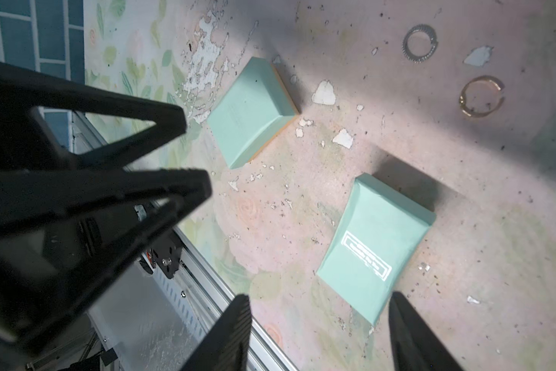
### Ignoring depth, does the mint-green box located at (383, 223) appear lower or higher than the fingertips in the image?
higher

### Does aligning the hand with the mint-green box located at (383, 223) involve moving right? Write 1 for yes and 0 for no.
1

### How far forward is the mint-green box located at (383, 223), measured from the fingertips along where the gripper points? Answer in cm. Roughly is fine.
roughly 6 centimeters

